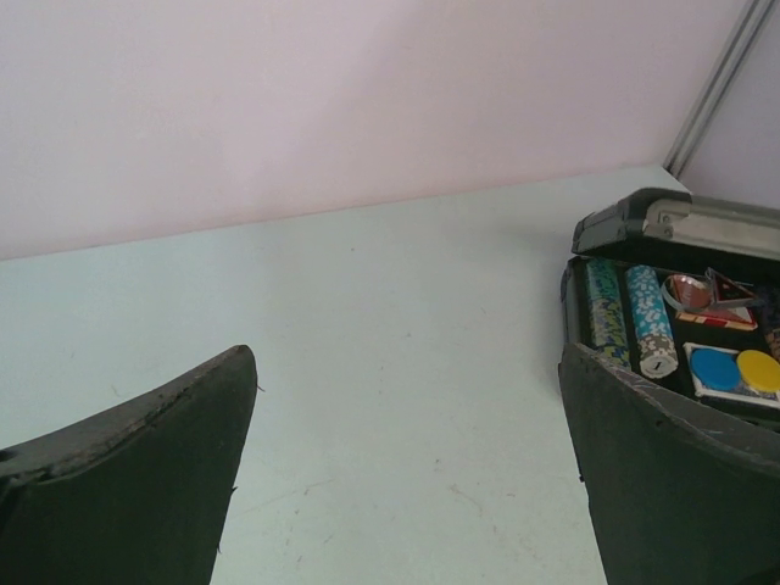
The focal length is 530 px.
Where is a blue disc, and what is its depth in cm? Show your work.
Position in the image: (712, 365)
Edge pixels: (692, 369), (739, 369)
Apparent span = 739 − 692 = 47 px
True span ≈ 5.1 cm
Distance from the camera = focal length × true span ÷ apparent span = 530 × 5.1 ÷ 47 = 57.5 cm
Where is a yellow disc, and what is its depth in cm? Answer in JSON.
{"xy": [763, 372], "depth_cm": 55.1}
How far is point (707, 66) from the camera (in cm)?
81.8
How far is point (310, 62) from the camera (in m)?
0.60
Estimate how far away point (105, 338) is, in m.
0.57
